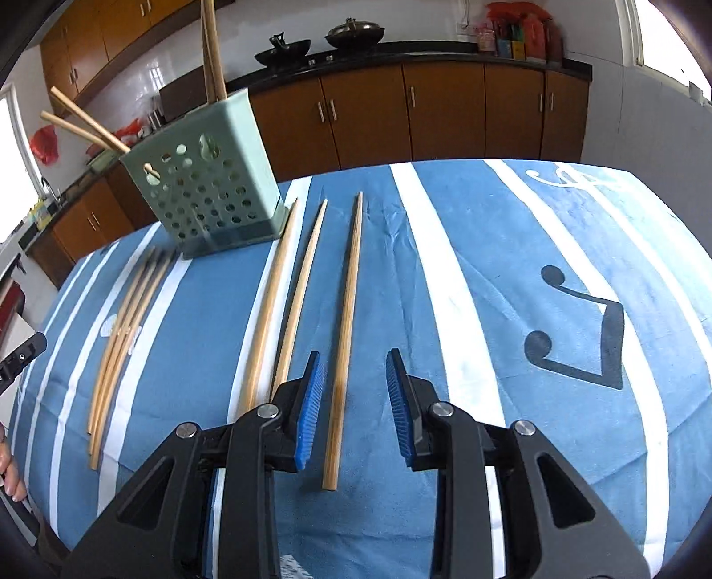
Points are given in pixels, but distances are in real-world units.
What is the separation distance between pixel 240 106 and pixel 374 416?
244mm

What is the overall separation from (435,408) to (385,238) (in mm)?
174

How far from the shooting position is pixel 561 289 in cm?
16.5

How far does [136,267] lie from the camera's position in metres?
0.293

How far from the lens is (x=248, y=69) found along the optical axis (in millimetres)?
1265

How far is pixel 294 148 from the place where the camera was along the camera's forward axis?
4.076 ft

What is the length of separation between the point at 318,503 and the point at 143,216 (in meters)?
2.034

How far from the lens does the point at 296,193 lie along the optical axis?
1.047 feet

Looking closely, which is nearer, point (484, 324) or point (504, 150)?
point (484, 324)

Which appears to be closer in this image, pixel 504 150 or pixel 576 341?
pixel 576 341

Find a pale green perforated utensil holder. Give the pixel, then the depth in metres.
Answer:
(209, 194), 0.216 metres

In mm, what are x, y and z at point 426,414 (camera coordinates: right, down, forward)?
(22, 39, 78)

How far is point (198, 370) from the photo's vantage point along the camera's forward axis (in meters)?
0.171

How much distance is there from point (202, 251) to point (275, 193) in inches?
4.10

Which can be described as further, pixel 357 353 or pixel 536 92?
pixel 536 92

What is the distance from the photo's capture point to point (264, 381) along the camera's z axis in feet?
0.524

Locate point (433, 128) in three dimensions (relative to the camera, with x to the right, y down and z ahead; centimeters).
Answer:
(38.6, -80.9, 117.1)

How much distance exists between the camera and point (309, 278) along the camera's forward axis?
0.707 ft
